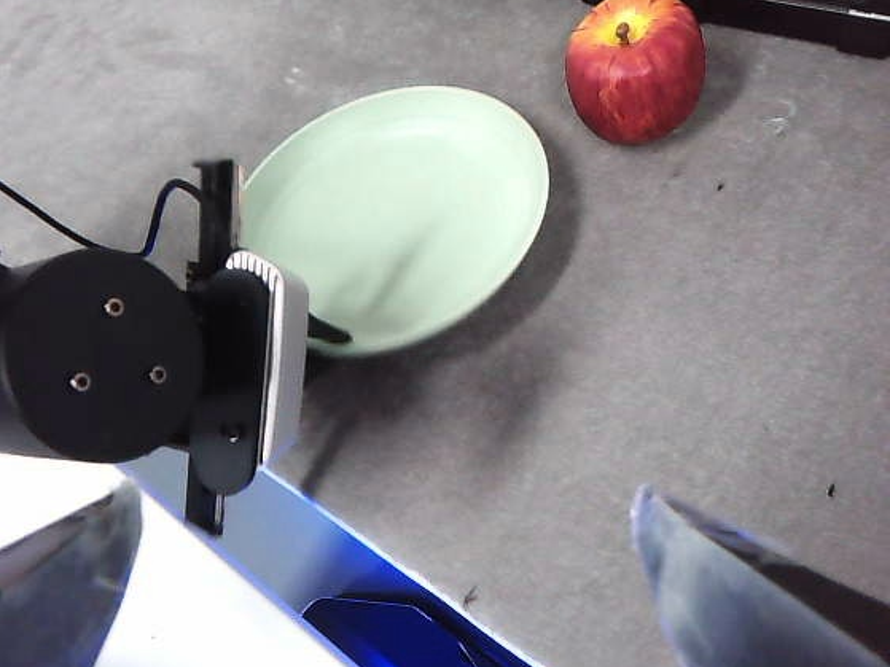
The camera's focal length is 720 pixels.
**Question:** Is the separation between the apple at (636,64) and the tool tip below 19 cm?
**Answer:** no

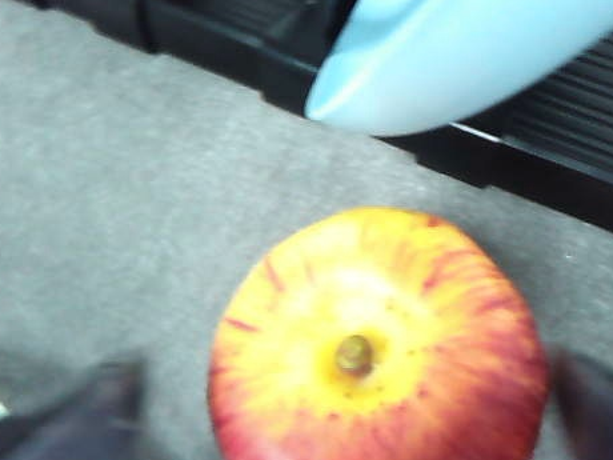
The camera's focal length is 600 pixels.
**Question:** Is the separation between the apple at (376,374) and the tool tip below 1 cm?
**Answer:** no

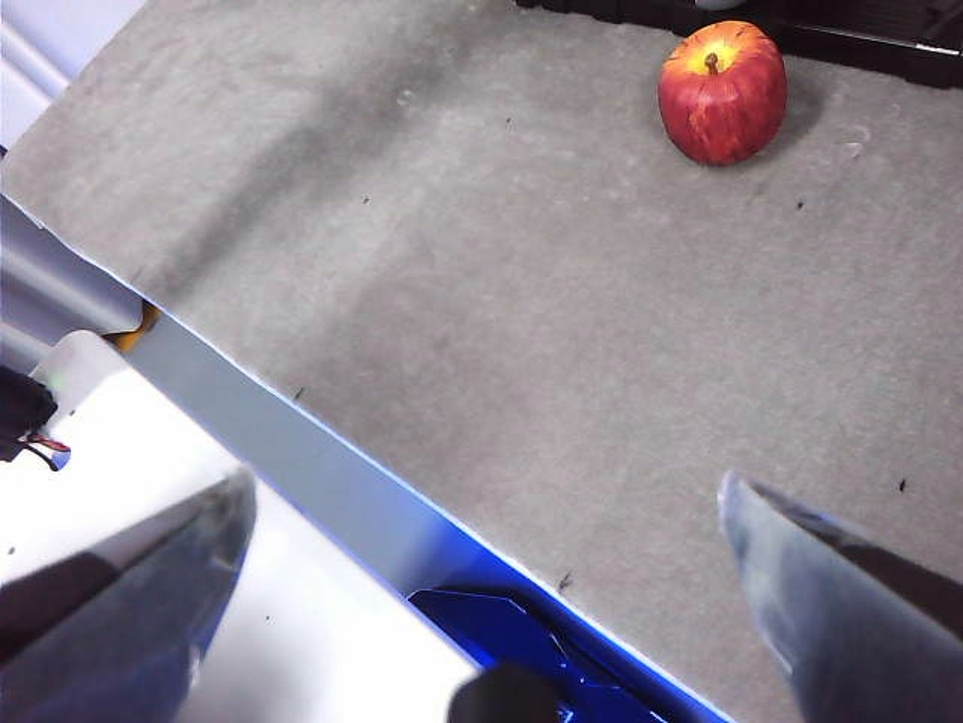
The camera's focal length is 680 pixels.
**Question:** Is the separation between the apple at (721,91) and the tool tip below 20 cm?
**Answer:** no

